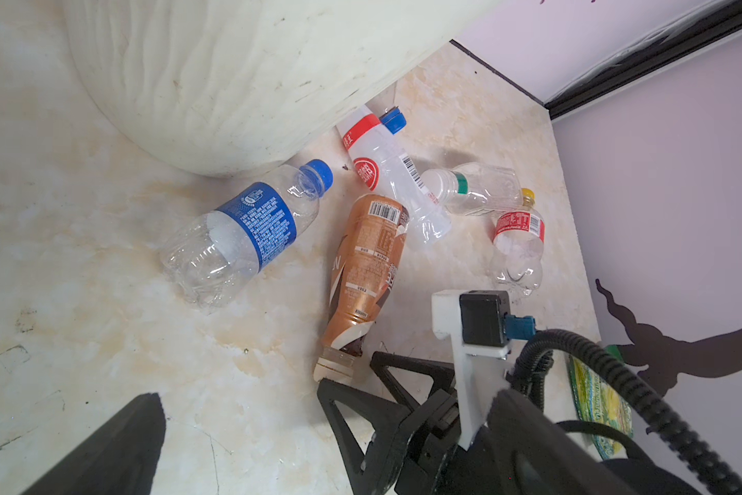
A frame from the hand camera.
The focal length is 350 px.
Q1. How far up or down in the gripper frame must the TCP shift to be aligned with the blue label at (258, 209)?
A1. Down: 20 mm

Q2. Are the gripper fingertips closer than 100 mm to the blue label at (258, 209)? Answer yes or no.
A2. No

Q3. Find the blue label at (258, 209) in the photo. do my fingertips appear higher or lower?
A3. Lower

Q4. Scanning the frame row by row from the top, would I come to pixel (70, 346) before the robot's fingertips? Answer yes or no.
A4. Yes

